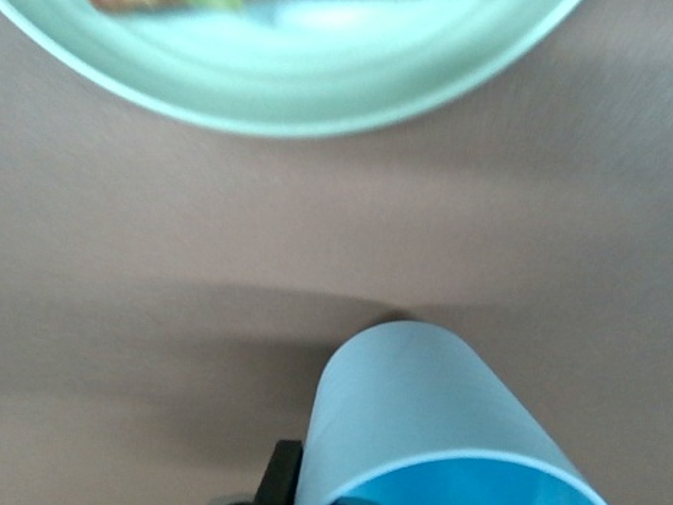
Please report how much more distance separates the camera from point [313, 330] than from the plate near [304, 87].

0.035 m behind.

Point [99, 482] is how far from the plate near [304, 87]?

0.174 m

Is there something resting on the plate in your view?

Yes, there is.

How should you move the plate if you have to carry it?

Keep it level and move slowly.

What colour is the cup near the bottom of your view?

Light blue.

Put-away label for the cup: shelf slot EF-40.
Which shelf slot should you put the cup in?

The cup should go in shelf slot EF-40.

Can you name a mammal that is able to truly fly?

A bat is a mammal that can truly fly.

